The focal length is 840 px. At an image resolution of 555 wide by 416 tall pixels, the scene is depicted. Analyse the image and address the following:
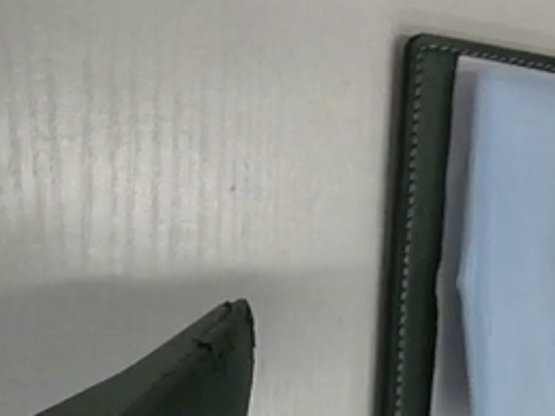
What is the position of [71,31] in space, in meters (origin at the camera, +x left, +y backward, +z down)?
(0.038, -0.168, -0.034)

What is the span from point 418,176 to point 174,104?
0.059 m

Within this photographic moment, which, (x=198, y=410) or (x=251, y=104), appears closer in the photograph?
(x=198, y=410)

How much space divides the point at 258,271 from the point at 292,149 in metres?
0.028

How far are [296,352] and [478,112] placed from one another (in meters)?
0.070

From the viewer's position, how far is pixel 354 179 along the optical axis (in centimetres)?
19.6

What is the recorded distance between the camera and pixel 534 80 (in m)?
0.205

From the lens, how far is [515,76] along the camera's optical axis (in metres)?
0.202

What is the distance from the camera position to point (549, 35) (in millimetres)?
220

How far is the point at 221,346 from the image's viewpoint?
0.414ft

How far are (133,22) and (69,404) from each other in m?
0.093

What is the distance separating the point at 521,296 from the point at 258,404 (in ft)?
0.226

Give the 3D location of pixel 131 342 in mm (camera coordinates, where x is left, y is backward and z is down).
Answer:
(29, -176, 27)

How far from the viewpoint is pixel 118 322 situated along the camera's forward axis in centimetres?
17.5

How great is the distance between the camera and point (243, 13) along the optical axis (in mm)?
183

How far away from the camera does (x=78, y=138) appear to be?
17.0 cm

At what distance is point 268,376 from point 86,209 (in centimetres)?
5.4

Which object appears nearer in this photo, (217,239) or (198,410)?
(198,410)

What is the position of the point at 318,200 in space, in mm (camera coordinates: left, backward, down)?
(-10, -192, -2)

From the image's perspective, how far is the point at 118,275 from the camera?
0.572ft
